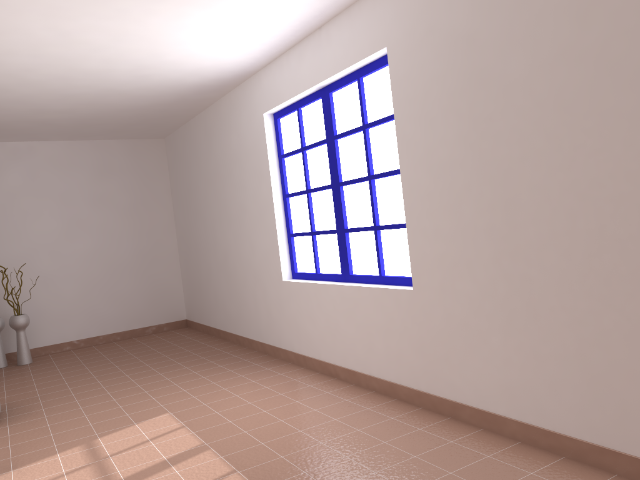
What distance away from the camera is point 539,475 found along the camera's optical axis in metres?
2.34

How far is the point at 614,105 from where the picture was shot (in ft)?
6.96

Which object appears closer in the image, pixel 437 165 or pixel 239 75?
pixel 437 165

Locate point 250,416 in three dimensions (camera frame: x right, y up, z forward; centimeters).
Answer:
(-44, -112, 350)

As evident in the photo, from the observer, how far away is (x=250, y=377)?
14.5 feet

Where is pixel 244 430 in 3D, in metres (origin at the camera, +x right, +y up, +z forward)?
(-0.44, -1.12, 3.27)

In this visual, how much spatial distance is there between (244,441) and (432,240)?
154cm

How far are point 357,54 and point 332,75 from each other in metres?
0.31

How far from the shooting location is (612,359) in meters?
2.25

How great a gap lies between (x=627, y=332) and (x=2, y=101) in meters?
4.90

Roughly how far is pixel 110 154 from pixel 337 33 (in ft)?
14.0

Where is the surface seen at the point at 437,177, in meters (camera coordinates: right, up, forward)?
(0.63, 0.34, 2.99)

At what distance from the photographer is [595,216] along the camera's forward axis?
7.34ft

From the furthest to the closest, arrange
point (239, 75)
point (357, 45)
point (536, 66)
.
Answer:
point (239, 75) → point (357, 45) → point (536, 66)

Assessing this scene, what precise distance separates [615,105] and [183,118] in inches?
194

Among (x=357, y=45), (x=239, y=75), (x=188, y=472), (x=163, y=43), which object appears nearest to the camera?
(x=188, y=472)

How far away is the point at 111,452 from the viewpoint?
124 inches

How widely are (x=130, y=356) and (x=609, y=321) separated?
4.86 m

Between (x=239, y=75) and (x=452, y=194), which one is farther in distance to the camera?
(x=239, y=75)

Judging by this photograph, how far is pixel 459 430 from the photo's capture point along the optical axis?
291 centimetres

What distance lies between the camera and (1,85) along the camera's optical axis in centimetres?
428

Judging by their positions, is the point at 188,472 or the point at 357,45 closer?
the point at 188,472

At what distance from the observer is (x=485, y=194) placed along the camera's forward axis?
2716mm
